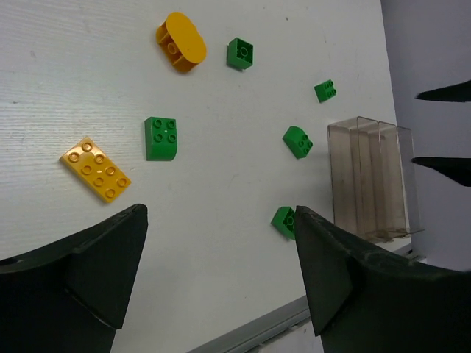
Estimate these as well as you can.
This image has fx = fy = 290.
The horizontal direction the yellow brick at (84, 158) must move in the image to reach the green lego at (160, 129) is right.
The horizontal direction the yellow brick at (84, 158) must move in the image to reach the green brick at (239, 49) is right.
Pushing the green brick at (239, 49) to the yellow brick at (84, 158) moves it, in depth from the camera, closer
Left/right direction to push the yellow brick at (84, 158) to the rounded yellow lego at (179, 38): right.
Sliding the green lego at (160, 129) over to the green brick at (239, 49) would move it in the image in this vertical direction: up.
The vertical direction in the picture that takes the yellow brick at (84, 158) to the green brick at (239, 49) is up.
